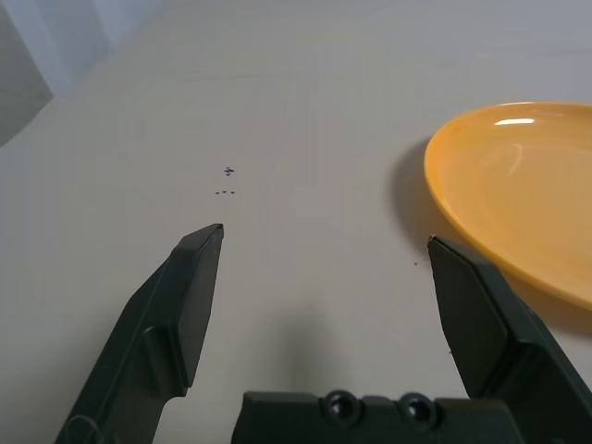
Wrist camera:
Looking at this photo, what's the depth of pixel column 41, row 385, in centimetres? 17.9 cm
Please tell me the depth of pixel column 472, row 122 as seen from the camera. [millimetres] 267 mm
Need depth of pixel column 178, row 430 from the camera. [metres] 0.156 m
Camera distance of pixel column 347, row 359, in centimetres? 16.9 cm
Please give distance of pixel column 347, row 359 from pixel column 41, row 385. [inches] 5.9 in
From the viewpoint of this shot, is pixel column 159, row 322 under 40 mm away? No
